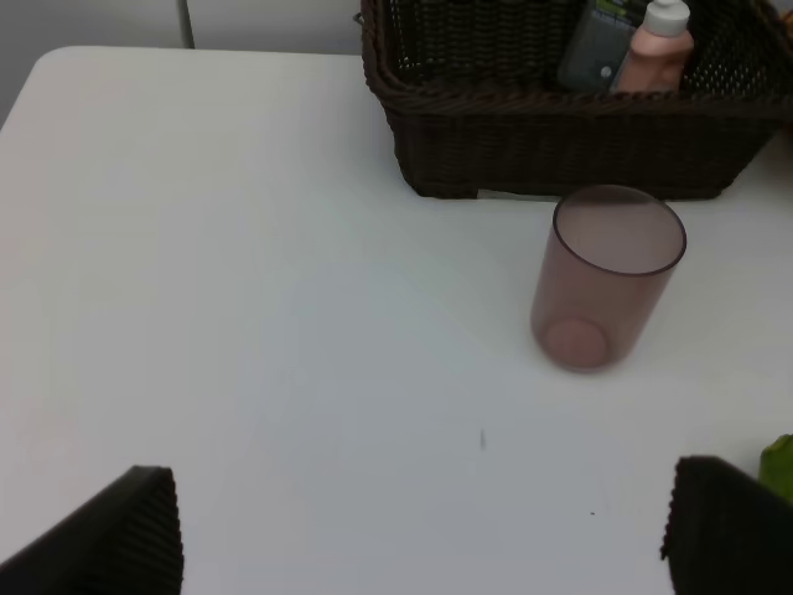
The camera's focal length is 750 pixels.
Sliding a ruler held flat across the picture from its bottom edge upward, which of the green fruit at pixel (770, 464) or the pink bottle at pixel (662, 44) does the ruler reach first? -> The green fruit.
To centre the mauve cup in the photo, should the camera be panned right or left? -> Right.
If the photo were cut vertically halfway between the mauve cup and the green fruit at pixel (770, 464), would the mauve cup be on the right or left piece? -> Left.
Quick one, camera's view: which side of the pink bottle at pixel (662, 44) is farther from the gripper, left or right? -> Right.
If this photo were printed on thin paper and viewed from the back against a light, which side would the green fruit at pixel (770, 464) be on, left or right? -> Left.
